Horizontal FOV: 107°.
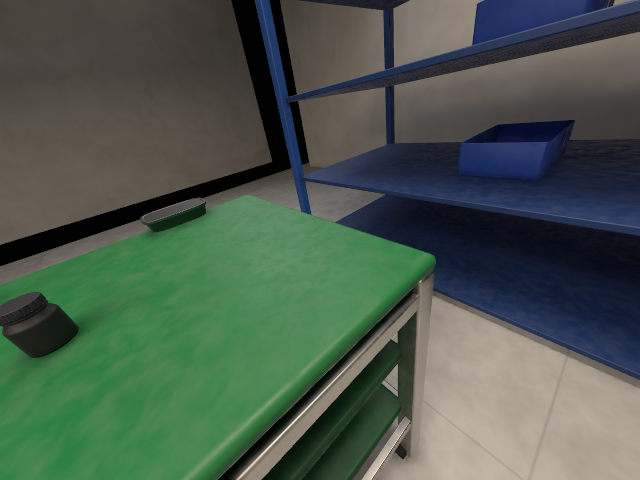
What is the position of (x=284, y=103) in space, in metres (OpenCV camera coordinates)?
(-0.258, -0.991, 1.709)

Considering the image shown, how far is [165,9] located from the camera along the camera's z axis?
454.5 centimetres

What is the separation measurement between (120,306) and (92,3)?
20.963ft

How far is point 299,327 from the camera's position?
0.352 m

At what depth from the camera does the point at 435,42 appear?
270.4 cm

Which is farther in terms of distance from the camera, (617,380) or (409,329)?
(617,380)

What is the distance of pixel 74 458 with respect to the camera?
249 millimetres

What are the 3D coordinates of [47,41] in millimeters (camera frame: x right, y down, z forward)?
(-4370, -3183, 3776)

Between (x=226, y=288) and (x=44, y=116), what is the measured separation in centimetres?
606.5

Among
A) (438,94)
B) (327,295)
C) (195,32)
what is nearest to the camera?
(327,295)

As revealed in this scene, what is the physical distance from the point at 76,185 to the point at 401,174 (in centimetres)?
589.0

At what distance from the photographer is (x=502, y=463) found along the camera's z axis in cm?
79.1

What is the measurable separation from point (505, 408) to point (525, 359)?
0.275 meters

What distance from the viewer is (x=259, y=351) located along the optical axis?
0.327 m

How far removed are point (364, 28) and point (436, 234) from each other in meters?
3.150

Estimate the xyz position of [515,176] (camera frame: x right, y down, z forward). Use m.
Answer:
(0.987, -0.321, 1.189)

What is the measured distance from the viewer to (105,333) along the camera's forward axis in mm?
410

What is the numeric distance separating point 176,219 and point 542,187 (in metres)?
1.544

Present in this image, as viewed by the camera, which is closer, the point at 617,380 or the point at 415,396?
the point at 415,396

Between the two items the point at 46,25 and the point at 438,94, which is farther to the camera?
the point at 46,25

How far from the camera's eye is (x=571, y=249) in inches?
59.63

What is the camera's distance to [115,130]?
456.1cm

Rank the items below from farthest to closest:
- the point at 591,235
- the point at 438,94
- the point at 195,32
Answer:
the point at 195,32, the point at 438,94, the point at 591,235
